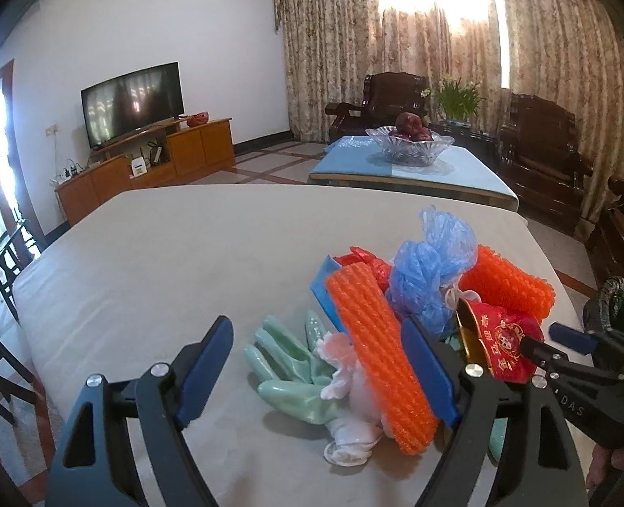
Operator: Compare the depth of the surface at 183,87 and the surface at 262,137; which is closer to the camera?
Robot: The surface at 183,87
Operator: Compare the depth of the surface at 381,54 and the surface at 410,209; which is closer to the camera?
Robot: The surface at 410,209
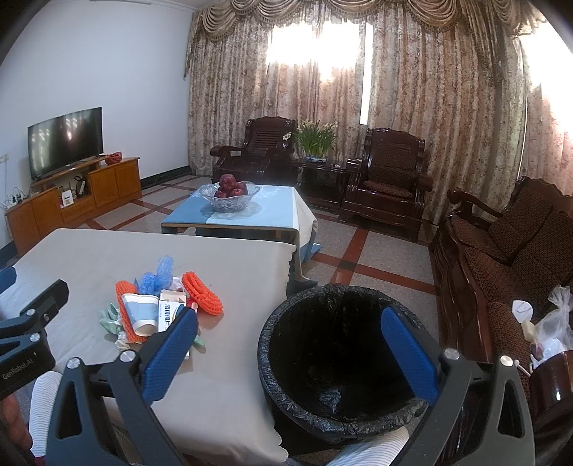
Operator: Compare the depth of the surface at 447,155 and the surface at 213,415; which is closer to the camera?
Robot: The surface at 213,415
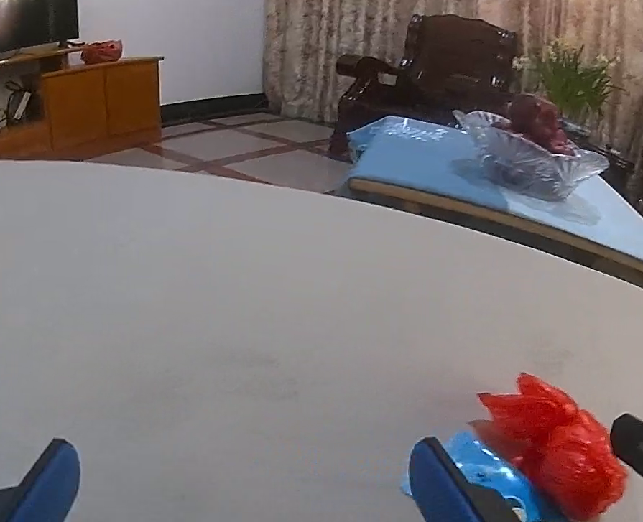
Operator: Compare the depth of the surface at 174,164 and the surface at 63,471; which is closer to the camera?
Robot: The surface at 63,471
